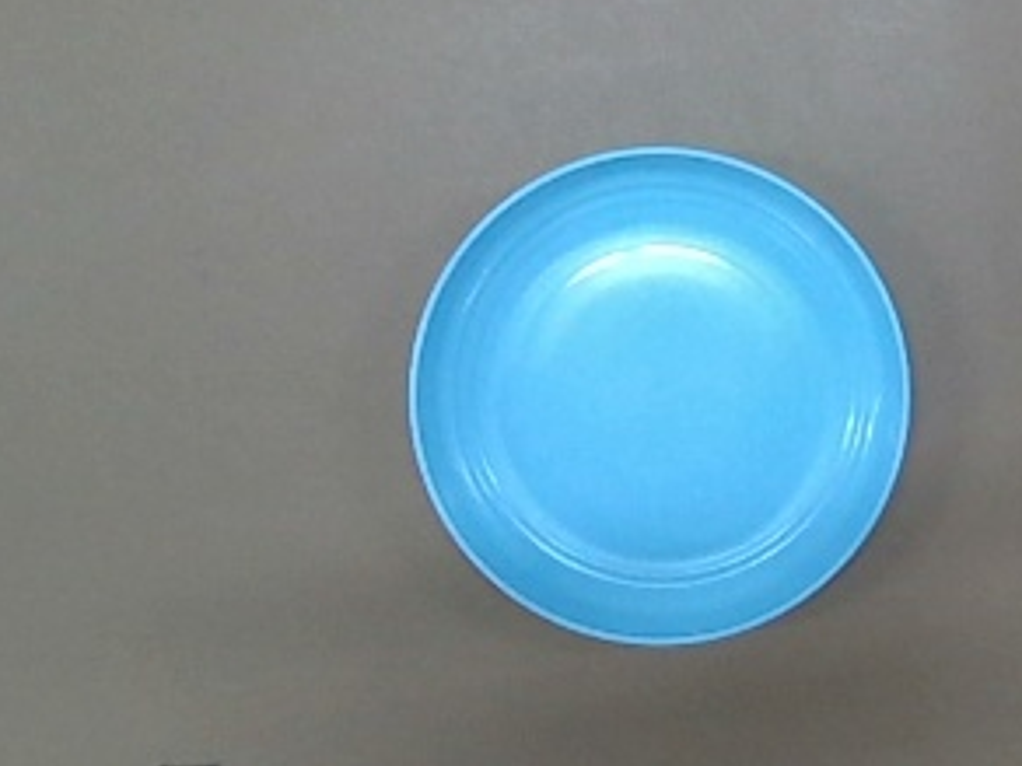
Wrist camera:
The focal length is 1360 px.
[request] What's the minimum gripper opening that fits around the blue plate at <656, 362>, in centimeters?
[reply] Approximately 19.7 cm.
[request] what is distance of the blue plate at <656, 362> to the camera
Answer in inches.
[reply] Approximately 21.8 in.
